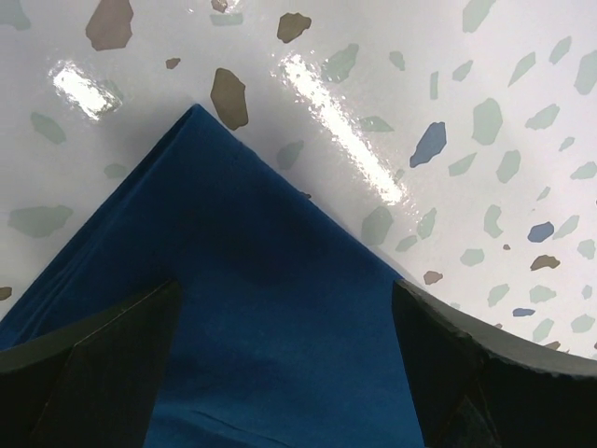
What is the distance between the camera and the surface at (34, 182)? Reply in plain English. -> The distance from the camera to the surface at (34, 182) is 12.6 centimetres.
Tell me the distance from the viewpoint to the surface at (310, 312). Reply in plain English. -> From the lens, the surface at (310, 312) is about 17.3 centimetres away.
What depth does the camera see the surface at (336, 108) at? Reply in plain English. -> The range from the camera to the surface at (336, 108) is 13.9 centimetres.
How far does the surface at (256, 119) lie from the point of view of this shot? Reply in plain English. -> The picture puts the surface at (256, 119) at a depth of 13.5 centimetres.
